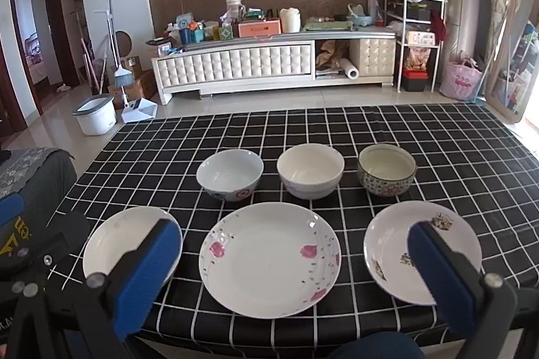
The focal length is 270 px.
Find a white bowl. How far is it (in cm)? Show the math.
Pixel: (308, 169)
Edges: (278, 171), (342, 171)
Size in the image = 342 − 278 = 64 px
Physical size ≈ 10.8 cm
Distance from the camera = focal length × physical size ÷ size in the image = 270 × 10.8 ÷ 64 = 45.6 cm
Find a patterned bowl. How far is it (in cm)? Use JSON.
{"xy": [385, 167], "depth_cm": 48.3}
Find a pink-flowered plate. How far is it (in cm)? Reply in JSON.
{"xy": [269, 259], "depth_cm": 35.3}
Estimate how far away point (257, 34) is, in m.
1.667
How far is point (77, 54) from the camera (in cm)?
259.2
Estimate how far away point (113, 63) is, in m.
1.869
